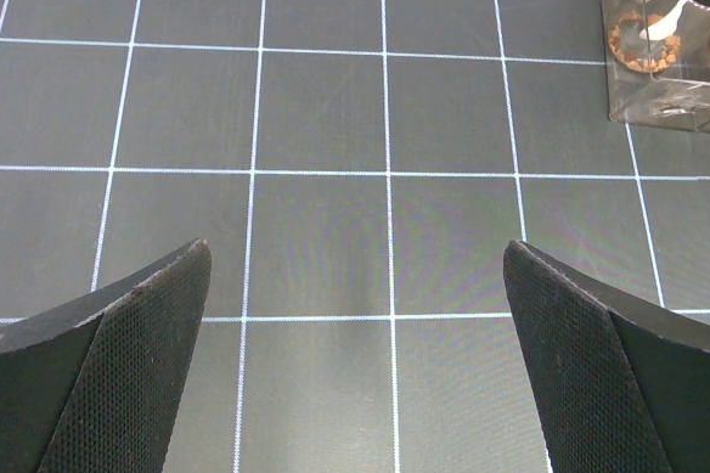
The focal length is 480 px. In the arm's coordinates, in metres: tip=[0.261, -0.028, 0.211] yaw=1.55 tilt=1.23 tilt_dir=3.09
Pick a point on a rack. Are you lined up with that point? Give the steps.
Rack: pixel (672, 94)
Where the gripper would land if lowered straight down: (335, 315)
Offset right in the picture ~ 0.250 m
Offset up in the picture ~ 0.159 m
Picture right, in the arm's axes = (cos(yaw), sin(yaw)) = (cos(1.55), sin(1.55)) = (0.021, 1.000)
Picture up, in the arm's axes = (-sin(yaw), cos(yaw)) = (-1.000, 0.021)
Move = offset right * picture right + offset up * picture up = 0.250 * (0.021, 1.000) + 0.159 * (-1.000, 0.021) = (-0.154, 0.253) m
Target = tip + move = (0.261, -0.028) + (-0.154, 0.253) = (0.107, 0.225) m
Length of the move = sqrt((-0.154)**2 + 0.253**2) = 0.296 m
Lined up (within 0.02 m)? 0.296 >= 0.02, so no
